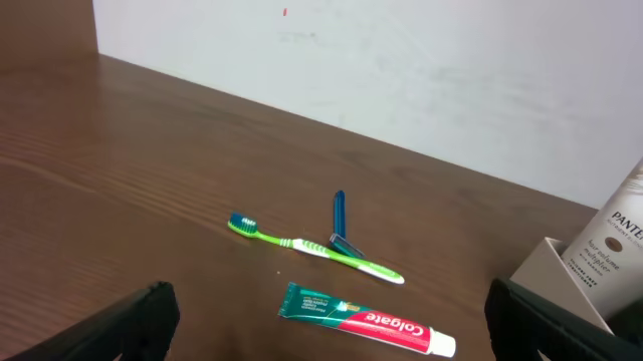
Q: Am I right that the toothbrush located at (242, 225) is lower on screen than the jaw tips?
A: nope
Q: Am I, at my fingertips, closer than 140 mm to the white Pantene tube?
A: nope
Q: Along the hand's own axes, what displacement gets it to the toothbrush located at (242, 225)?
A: left 81 mm, down 112 mm, forward 205 mm
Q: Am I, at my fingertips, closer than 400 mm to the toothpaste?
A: yep
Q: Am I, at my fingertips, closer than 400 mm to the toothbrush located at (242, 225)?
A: yep
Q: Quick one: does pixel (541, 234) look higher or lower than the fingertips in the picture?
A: higher
